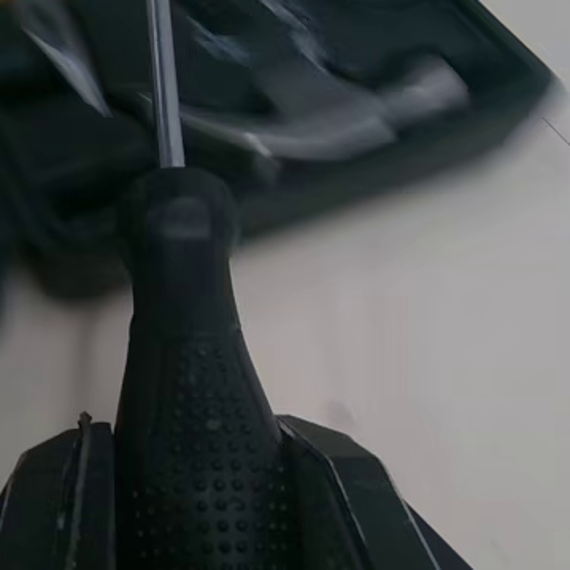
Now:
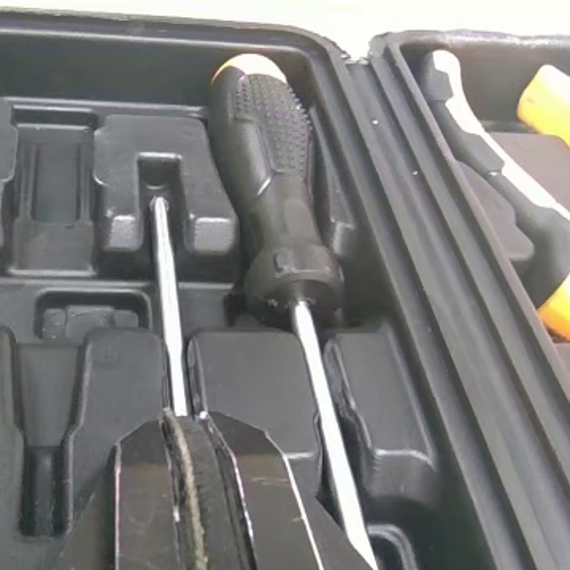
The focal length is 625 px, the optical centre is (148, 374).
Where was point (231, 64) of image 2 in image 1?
out of view
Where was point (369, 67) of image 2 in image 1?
out of view
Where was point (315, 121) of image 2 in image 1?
out of view
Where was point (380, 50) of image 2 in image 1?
out of view
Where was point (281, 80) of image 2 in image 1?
out of view
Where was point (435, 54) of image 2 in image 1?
out of view
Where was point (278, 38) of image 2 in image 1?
out of view
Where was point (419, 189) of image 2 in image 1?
out of view
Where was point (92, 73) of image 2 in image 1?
out of view
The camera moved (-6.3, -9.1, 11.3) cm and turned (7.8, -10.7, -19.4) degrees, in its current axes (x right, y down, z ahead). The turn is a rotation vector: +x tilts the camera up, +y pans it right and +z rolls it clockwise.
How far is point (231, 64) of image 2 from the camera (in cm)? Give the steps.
In image 1: out of view, so can't triangulate
Estimated depth ≈ 16.6 cm
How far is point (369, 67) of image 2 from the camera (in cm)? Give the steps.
In image 1: out of view, so can't triangulate
Estimated depth ≈ 16.5 cm
